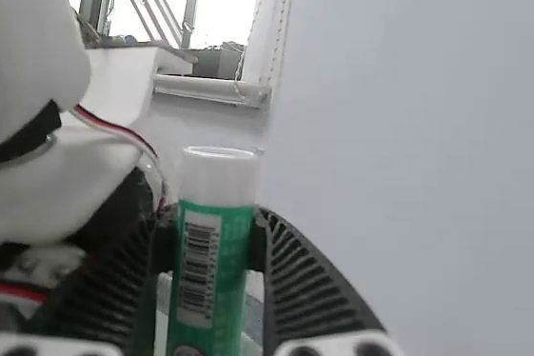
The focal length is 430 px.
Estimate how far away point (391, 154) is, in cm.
44.6
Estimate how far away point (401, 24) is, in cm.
46.7
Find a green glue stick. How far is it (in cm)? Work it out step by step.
Location: (217, 188)
Edge pixels: (179, 250), (247, 256)
Apparent size = √((247 − 179)² + (256 − 250)²) = 68 px
Physical size ≈ 1.9 cm
Distance = focal length × physical size / apparent size = 430 × 1.9 / 68 = 12.0 cm
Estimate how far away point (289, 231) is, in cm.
11.3
